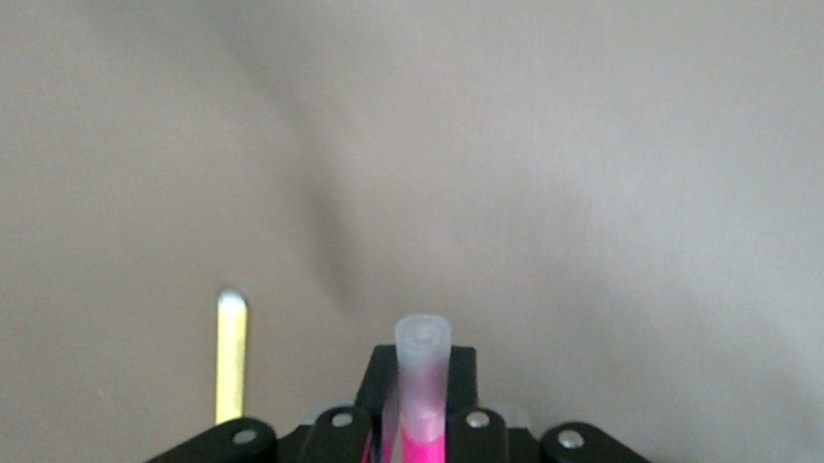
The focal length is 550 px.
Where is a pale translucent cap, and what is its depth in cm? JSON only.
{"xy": [421, 334], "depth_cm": 15.5}
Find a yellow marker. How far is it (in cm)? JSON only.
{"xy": [232, 306], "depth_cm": 32.5}
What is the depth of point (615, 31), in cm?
29.2
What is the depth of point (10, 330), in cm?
33.5
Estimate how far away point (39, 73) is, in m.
0.289
